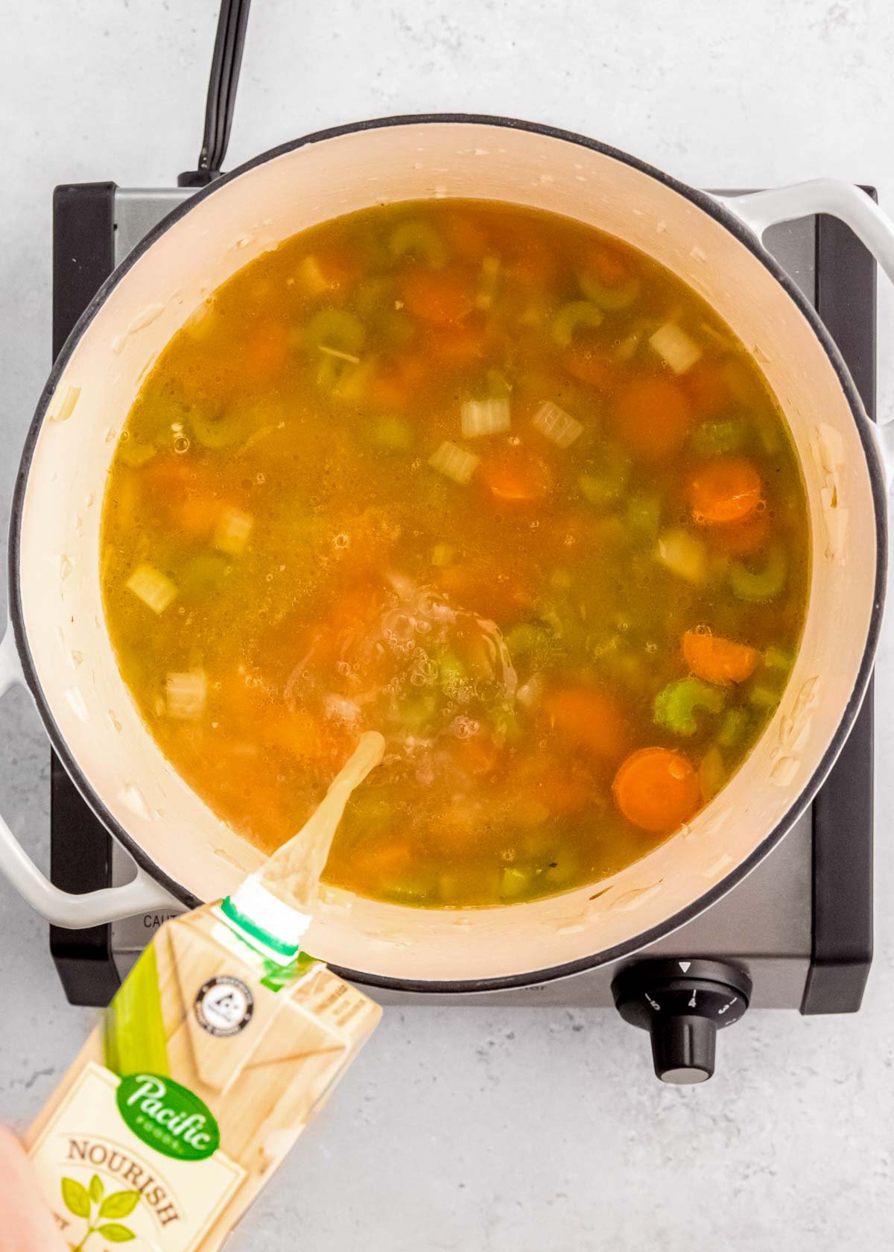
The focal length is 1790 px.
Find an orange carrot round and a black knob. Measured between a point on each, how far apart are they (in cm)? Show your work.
Orange carrot round: at (656, 789), depth: about 56.1 cm
Black knob: at (682, 1010), depth: about 55.5 cm
Difference in the image plane: about 6.8 cm
Depth difference = 56.1 - 55.5 = 0.6 cm
Straight-line distance = sqrt(difference in the image plane^2 + depth difference^2) = sqrt(6.8^2 + 0.6^2) = 6.8 cm
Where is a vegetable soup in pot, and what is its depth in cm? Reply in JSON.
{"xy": [458, 551], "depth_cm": 56.6}
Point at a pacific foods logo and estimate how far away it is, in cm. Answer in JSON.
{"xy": [168, 1117], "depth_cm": 41.5}
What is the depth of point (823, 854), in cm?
55.1
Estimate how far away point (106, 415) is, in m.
0.56
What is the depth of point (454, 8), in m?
0.61
